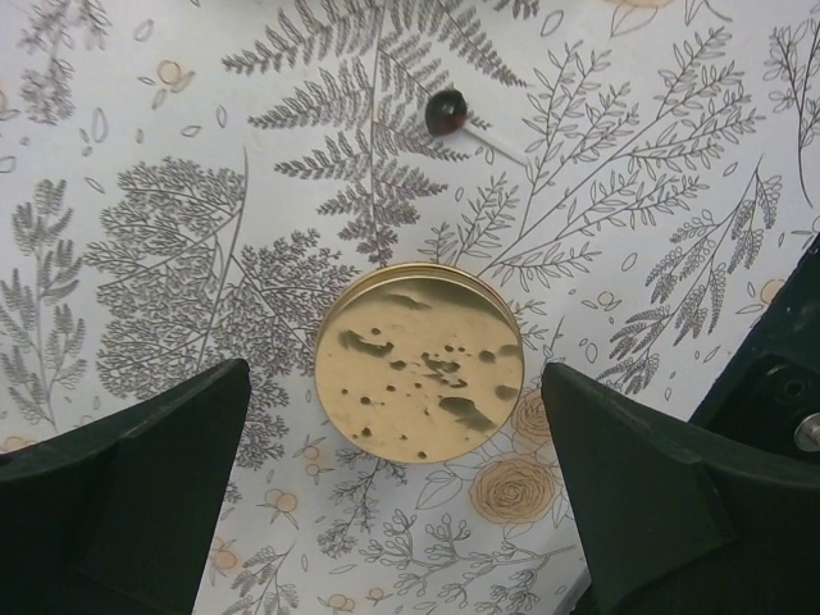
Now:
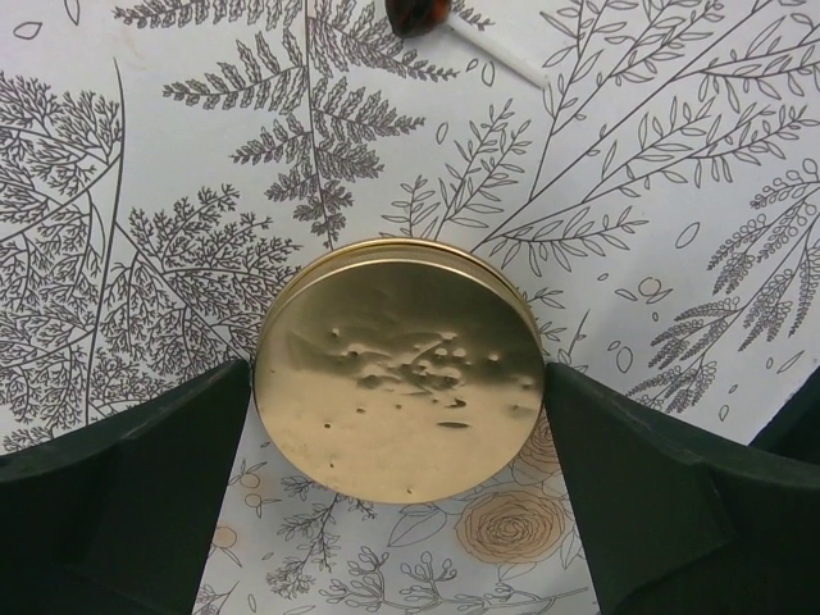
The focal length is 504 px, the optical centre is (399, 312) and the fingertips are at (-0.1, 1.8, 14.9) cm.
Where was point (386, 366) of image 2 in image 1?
[411, 354]
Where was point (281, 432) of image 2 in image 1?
[331, 403]
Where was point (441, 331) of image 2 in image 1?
[451, 328]
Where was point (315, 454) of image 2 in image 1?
[355, 421]
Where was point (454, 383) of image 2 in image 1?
[459, 368]
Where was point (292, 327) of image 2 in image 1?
[343, 326]
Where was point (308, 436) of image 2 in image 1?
[350, 407]
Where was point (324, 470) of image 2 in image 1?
[361, 435]
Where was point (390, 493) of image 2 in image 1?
[408, 455]
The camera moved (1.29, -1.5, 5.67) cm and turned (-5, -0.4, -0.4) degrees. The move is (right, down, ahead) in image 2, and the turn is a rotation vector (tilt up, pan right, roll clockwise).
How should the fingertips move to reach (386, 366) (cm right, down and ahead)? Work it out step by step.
Match in image 1: (411, 354)
Lens distortion: small
With the camera's turn undone = (411, 354) rotated by (5, 0.4, 0.4) degrees = (414, 310)
Shift in y = 310 - 366 = -56 px
Pixels from centre = 310 - 312 = -2 px
Depth = (focal length × move down - pixels from centre × move ahead) / shift = (504 × (-1.5) - (-2) × 5.67) / (-56) = (-756 - (-11.34)) / (-56) = -744.66 / (-56) = 13.3 cm
Right of the camera = (x - centre x) × depth / focal length = (386 - 399) × 13.3 / 504 = -0.3 cm
Down from the camera = (y - centre y) × depth / focal length = (366 - 312) × 13.3 / 504 = 1.4 cm
From the fingertips = (right, down, depth) - fingertips = (-0.3, 1.4, 13.3) - (-0.1, 1.8, 14.9) = (-0.2, -0.4, -1.6) cm
Between the fingers? maybe
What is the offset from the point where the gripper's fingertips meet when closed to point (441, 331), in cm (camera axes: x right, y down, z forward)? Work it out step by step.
Match in image 1: (451, 328)
Lens distortion: small
With the camera's turn undone = (451, 328) rotated by (5, 0.4, 0.4) degrees = (455, 284)
Shift in y = 284 - 331 = -47 px
Pixels from centre = 284 - 312 = -28 px
Depth = (focal length × move down - pixels from centre × move ahead) / shift = (504 × (-1.5) - (-28) × 5.67) / (-47) = (-756 - (-158.76)) / (-47) = -597.24 / (-47) = 12.7 cm
Right of the camera = (x - centre x) × depth / focal length = (441 - 399) × 12.7 / 504 = 1.1 cm
Down from the camera = (y - centre y) × depth / focal length = (331 - 312) × 12.7 / 504 = 0.5 cm
From the fingertips = (right, down, depth) - fingertips = (1.1, 0.5, 12.7) - (-0.1, 1.8, 14.9) = (1.2, -1.3, -2.2) cm
Between the fingers? no
